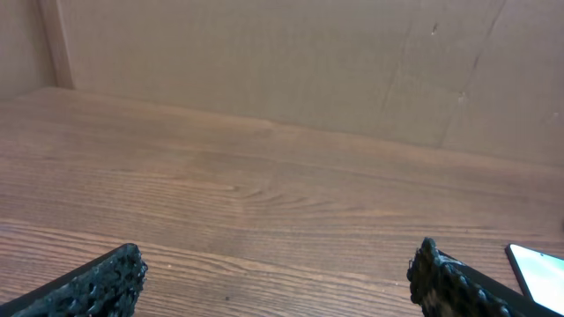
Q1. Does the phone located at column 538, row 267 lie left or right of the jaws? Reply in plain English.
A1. Right!

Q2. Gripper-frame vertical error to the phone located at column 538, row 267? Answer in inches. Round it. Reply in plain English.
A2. Shift 7 in down to line up.

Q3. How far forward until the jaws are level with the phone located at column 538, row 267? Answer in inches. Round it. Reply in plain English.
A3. Still 7 in.

